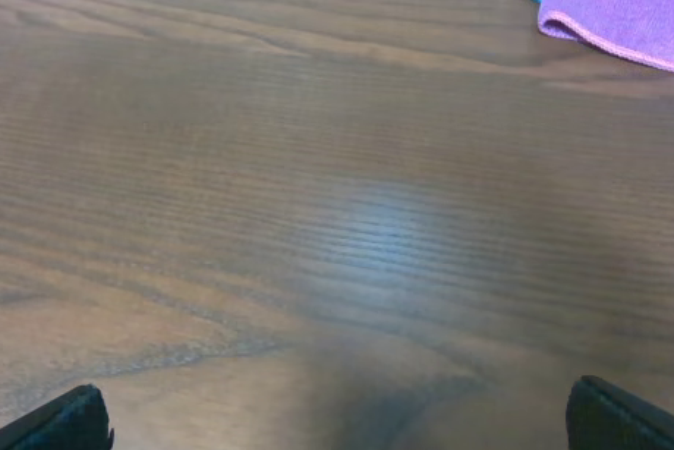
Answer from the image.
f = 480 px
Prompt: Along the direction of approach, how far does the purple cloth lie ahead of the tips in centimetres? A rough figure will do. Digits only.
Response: 23

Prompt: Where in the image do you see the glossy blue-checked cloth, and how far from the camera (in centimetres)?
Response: Not visible.

